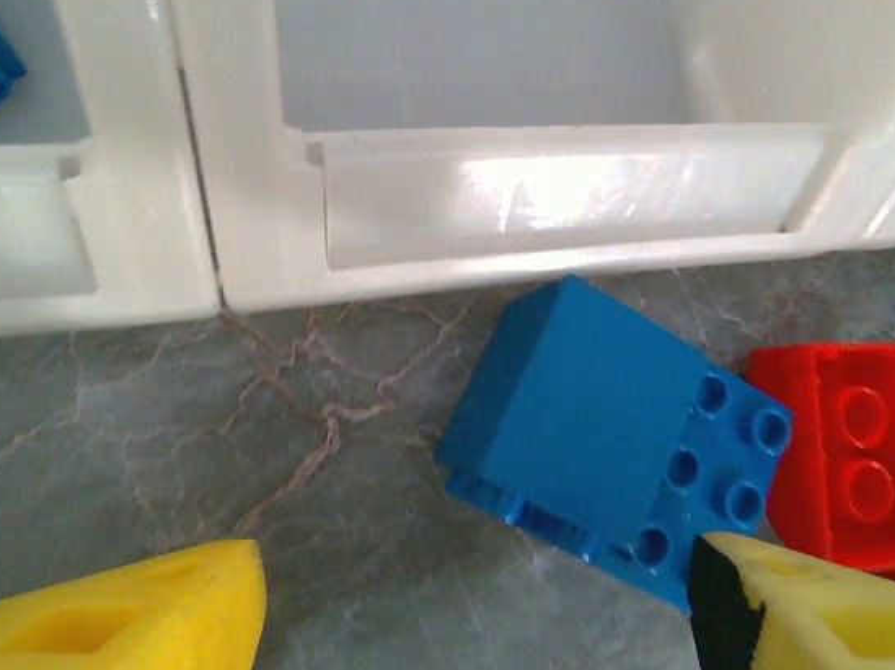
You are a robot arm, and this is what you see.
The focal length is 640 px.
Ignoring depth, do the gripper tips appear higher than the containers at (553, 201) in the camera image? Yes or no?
no
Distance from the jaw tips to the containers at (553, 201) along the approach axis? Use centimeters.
3.6 centimeters
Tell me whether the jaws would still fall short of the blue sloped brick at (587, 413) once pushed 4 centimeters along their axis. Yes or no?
no
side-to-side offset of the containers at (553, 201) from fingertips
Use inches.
0.5 inches right
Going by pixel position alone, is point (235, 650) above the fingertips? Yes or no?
no
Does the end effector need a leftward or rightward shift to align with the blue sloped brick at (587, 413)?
right
